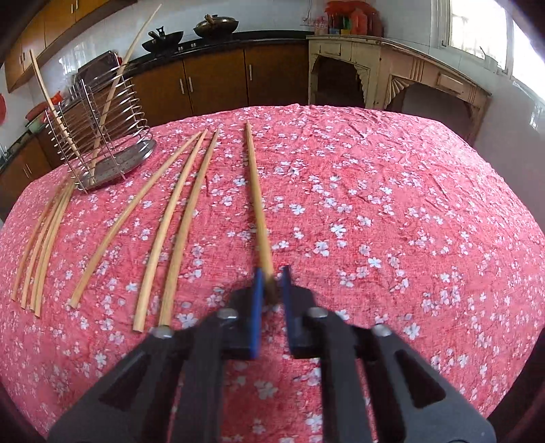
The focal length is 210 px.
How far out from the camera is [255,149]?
234 mm

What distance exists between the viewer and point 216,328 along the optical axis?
6.9cm

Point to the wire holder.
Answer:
(102,136)

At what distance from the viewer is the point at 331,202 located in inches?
6.84

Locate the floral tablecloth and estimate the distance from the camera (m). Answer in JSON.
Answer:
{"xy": [392, 204], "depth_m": 0.171}

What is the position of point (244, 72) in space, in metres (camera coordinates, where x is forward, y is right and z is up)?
(1.044, -0.173, 0.921)

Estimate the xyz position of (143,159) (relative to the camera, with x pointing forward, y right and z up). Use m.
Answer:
(0.216, -0.160, 0.078)

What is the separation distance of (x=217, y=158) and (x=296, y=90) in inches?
50.27

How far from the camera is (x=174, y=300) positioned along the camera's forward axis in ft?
0.390

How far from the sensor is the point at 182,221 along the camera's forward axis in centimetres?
15.6

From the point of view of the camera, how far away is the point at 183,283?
0.417ft

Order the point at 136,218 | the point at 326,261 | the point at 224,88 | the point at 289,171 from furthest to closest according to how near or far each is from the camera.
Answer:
the point at 224,88 > the point at 289,171 > the point at 136,218 > the point at 326,261

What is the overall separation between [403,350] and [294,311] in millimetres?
48

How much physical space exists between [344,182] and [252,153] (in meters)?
0.104

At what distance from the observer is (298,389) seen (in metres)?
0.085

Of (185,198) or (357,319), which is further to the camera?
(185,198)

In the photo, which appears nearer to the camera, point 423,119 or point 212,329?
point 212,329

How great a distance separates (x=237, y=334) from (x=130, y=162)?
0.794 ft

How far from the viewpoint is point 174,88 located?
1014 mm
